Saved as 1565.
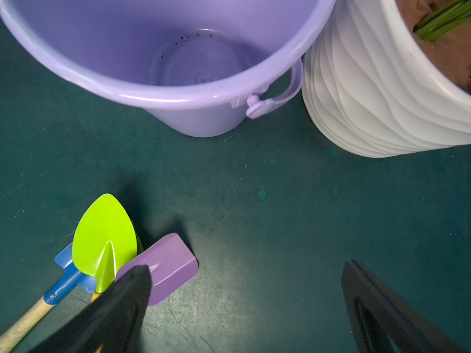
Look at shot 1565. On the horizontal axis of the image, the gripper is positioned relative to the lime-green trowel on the right.
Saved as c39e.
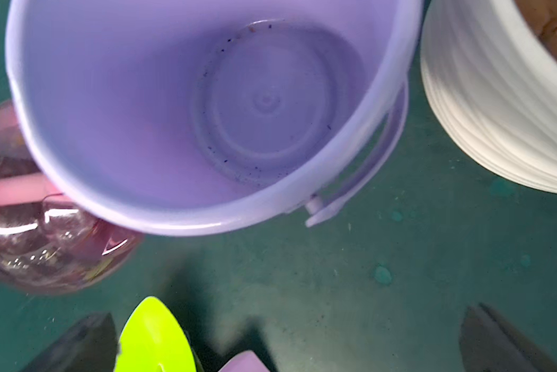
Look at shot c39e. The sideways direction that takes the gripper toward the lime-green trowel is left.
